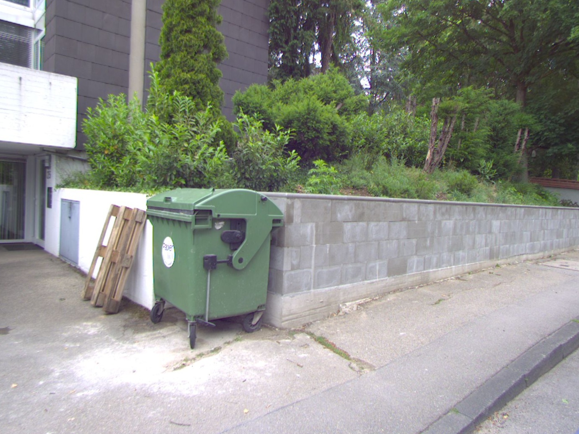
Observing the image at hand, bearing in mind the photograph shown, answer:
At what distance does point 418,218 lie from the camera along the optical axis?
632 cm

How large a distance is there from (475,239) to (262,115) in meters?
4.43

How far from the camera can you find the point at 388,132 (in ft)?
40.0

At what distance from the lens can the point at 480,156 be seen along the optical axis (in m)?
13.3

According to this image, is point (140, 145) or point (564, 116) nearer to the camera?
point (140, 145)

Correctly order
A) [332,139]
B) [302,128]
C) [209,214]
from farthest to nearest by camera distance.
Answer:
[332,139]
[302,128]
[209,214]

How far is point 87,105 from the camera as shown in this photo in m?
8.39

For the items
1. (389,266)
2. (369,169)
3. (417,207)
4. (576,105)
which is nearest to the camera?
(389,266)

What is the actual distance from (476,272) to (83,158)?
7.87 meters

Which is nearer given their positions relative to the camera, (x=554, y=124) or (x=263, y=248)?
(x=263, y=248)

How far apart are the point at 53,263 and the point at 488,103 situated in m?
12.8

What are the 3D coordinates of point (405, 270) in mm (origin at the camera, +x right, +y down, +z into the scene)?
(1663, 733, 6117)

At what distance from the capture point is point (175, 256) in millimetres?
4014

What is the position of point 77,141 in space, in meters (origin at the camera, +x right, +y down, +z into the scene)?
(-4.32, -1.48, 8.28)

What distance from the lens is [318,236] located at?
481cm

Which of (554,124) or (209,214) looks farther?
(554,124)

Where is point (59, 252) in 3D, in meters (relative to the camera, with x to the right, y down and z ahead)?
(-4.43, 0.65, 7.84)

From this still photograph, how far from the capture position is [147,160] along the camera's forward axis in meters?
4.99

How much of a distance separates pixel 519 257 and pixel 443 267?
339cm

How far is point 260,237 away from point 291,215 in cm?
54

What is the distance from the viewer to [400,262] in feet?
19.8

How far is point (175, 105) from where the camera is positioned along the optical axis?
223 inches

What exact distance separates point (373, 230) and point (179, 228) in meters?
2.68
